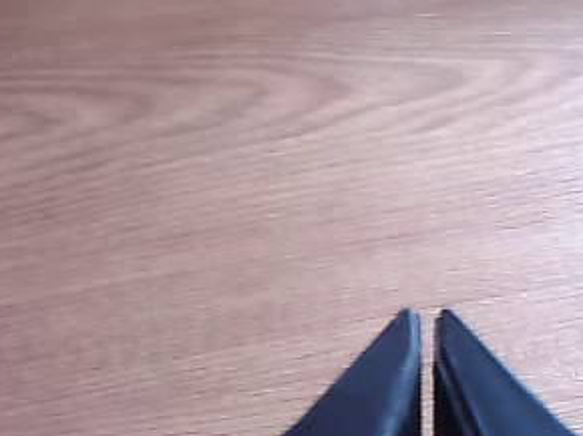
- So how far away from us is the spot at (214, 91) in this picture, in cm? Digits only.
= 30.0
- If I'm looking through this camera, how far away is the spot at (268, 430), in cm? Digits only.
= 21.9
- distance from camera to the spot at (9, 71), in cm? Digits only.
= 32.0
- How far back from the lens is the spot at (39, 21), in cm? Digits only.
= 33.6
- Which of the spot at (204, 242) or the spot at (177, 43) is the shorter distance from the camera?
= spot at (204, 242)
